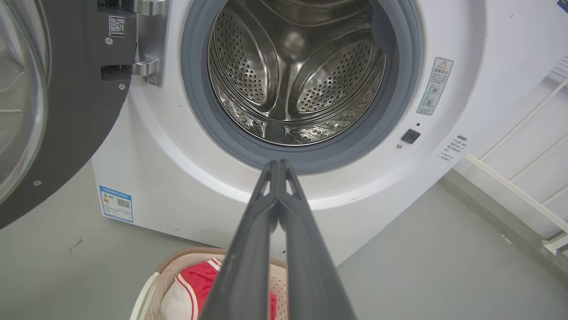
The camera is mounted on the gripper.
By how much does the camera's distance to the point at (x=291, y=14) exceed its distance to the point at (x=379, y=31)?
10.9in.
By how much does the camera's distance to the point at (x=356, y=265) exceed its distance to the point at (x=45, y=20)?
21.2in.
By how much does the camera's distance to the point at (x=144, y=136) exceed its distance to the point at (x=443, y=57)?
3.1in.
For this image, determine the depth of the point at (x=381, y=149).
15.2in.
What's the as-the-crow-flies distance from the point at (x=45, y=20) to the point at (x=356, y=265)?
33.9in.
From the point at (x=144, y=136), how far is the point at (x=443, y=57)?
18.6in.
